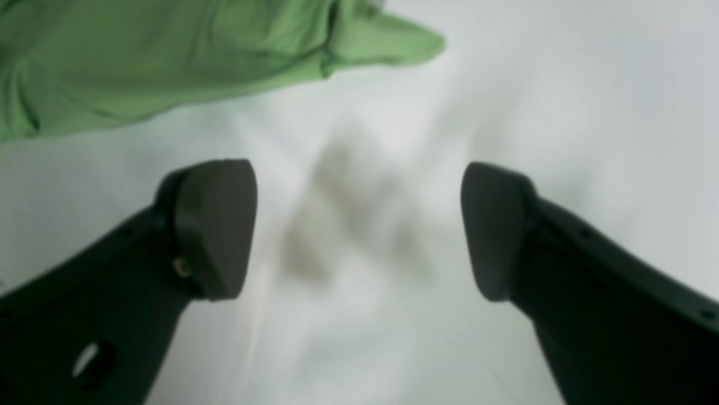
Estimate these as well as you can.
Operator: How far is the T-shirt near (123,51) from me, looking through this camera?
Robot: Somewhere near 242 mm.
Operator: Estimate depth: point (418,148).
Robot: Its depth is about 195 mm.
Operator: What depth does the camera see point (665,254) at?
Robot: That's 165 mm.
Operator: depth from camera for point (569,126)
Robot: Around 190 mm.
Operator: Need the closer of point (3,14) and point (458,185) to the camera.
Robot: That's point (458,185).
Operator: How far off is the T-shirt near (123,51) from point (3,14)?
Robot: Around 126 mm.
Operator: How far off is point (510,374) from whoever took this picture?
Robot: About 156 mm from the camera.
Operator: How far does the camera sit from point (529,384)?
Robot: The camera is 154 mm from point (529,384).
